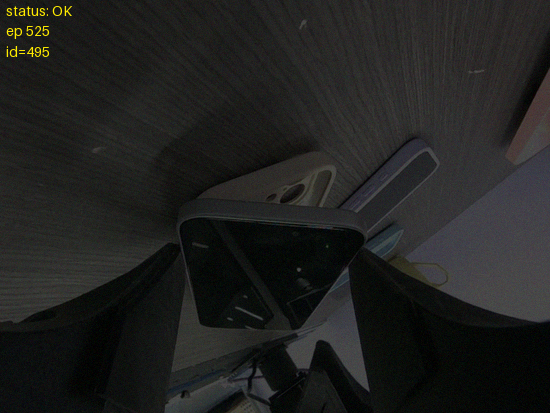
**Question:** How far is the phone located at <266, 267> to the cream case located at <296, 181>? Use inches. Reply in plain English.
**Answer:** 1.8 in or so.

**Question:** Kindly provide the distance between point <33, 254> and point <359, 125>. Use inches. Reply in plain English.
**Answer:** Estimated: 6.0 in.

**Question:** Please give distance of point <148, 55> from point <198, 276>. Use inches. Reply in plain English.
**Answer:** 2.4 in or so.

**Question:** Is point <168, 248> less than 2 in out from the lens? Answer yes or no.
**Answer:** no

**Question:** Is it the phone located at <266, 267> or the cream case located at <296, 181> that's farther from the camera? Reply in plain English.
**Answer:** I think the cream case.

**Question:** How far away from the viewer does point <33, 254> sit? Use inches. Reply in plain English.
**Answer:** That's 4.5 in.

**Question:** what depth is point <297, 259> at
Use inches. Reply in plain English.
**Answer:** Around 5.4 in.

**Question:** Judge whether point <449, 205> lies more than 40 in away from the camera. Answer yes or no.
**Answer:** no

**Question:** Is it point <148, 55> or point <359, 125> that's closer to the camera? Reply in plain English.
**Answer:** Point <148, 55>, it seems.

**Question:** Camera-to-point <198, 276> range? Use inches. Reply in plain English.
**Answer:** Maybe 3.9 in.

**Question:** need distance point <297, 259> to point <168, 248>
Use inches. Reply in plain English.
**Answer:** It's about 2.0 in.

